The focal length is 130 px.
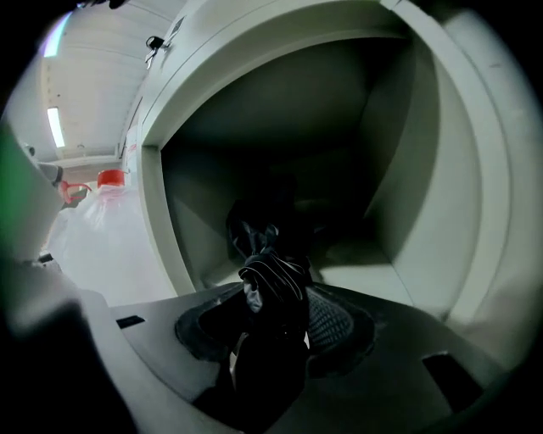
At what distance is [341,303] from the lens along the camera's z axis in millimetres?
60

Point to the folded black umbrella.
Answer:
[270, 275]

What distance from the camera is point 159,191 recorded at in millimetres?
138

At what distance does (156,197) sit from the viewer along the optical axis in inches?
5.35
